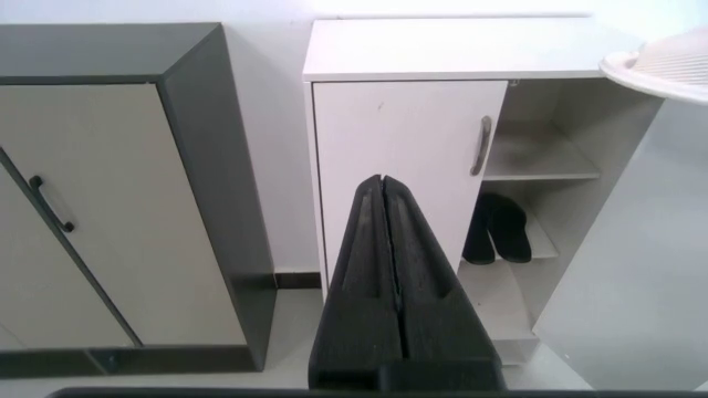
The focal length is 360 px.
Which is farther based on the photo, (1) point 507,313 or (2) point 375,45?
(1) point 507,313

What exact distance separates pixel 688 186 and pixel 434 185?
322 mm

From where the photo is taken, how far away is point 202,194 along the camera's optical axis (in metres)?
0.54

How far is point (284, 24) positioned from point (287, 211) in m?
0.42

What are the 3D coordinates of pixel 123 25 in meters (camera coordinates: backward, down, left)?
(-0.619, -0.298, 0.379)

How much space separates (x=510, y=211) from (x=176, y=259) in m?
0.65

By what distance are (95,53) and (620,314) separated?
0.89m

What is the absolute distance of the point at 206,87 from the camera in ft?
1.81

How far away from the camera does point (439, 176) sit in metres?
0.52

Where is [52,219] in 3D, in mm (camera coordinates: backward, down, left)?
(-556, 24, 447)

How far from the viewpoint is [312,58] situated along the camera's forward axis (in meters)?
0.47

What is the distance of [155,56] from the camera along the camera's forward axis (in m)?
0.47

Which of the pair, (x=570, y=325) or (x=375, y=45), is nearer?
(x=375, y=45)

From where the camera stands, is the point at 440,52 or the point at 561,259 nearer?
the point at 440,52

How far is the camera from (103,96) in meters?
0.44

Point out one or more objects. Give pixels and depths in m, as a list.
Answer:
- dark cabinet (111, 55): 0.481 m
- white cabinet (443, 50): 0.488 m

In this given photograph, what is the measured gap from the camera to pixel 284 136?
767 mm

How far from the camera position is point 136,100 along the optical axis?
436mm
